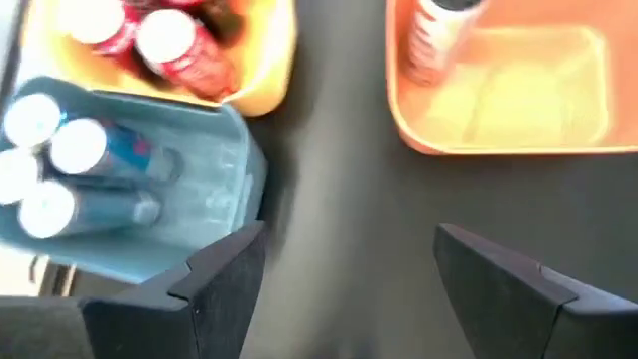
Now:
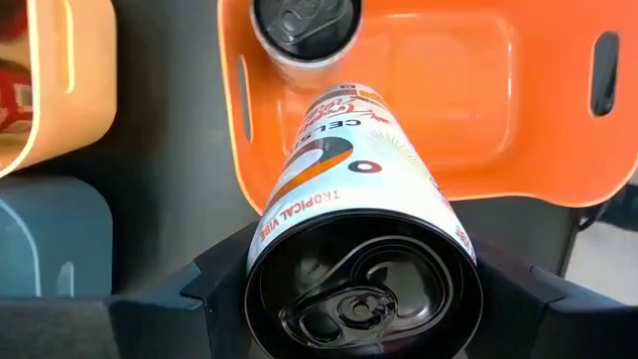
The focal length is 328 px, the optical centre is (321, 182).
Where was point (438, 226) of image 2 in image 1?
moved
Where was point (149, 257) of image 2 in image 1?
[284, 213]
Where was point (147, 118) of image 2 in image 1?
[300, 105]
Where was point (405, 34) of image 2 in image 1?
[502, 44]
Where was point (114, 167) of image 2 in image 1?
[270, 140]
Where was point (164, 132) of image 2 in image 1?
[311, 115]
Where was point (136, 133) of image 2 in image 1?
[291, 115]
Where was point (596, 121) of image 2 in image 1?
out of view
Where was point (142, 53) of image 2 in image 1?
[303, 61]
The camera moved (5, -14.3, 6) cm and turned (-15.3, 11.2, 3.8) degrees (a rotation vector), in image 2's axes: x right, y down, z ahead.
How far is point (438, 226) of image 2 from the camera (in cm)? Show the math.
Match in image 1: it moved, so can't triangulate
Depth ~ 7.2 cm
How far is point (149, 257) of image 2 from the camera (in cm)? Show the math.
Match in image 1: (284, 213)
Lens distortion: small
Without the rotation = (284, 213) rotated by (15.3, -11.2, -3.8) degrees = (215, 129)
Disparity in y = 129 - 257 = -128 px
Pixels from centre = 129 - 182 = -53 px
Depth = (focal length * move down - pixels from centre * move ahead) / disparity = (328 * (-14.3) - (-53) * 6) / (-128) = (-4690.4 - (-318)) / (-128) = -4372.4 / (-128) = 34.2 cm
